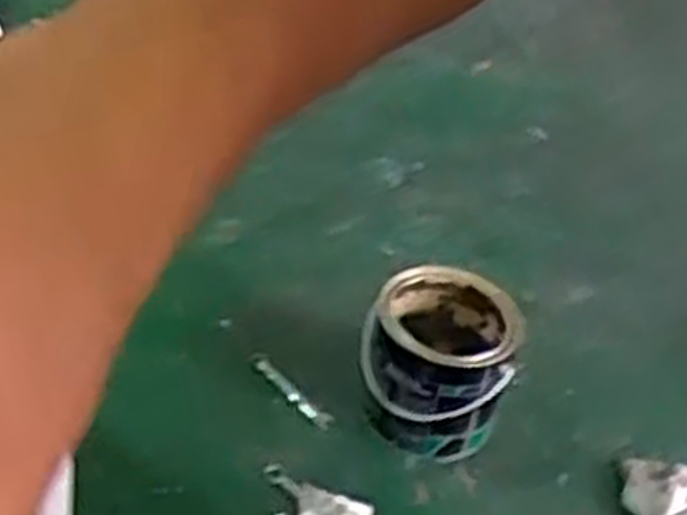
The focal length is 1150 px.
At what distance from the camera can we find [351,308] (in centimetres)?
157.2

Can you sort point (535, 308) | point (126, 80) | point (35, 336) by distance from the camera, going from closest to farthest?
1. point (35, 336)
2. point (126, 80)
3. point (535, 308)

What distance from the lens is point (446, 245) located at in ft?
5.663

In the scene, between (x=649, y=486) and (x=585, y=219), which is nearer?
(x=649, y=486)

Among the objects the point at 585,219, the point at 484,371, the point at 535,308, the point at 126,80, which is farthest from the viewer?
the point at 585,219

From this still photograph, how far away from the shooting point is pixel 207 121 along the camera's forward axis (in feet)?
0.796

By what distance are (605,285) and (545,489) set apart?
0.501 meters

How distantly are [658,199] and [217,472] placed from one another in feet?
3.377

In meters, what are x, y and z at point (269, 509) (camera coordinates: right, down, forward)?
(-0.082, 0.273, 1.271)

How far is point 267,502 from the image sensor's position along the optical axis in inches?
50.11

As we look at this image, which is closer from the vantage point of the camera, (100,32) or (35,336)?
(35,336)

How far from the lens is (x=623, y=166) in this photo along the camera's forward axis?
2013 mm

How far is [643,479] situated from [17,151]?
1.234 metres

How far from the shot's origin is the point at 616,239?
1.900 meters

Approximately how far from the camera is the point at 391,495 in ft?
4.346

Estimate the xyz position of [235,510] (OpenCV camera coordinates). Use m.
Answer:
(-0.118, 0.273, 1.262)

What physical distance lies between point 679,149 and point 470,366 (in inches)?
40.14

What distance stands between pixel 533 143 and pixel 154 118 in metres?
1.734

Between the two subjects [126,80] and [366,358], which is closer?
[126,80]

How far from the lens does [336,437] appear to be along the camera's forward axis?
4.477 feet

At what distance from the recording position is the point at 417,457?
1.351 m

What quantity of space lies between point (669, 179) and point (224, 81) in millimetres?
1913

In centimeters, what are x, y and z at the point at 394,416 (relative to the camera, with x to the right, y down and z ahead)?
(5.7, 18.1, 134.6)
